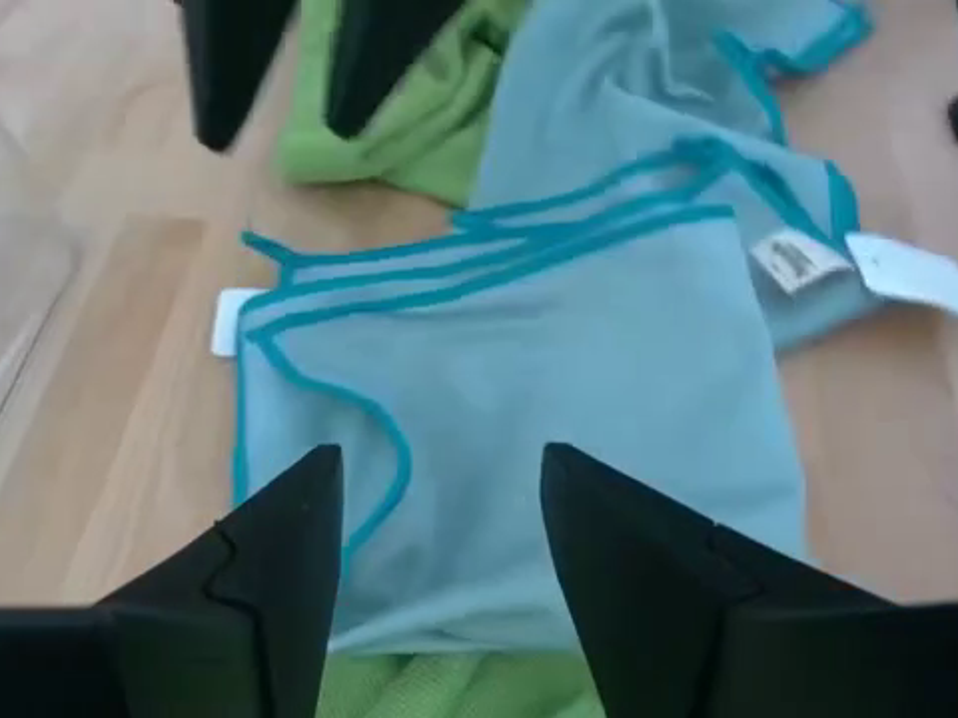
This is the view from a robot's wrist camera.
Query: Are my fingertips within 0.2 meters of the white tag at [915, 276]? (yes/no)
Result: No
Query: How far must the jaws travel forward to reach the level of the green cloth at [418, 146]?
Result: 240 millimeters
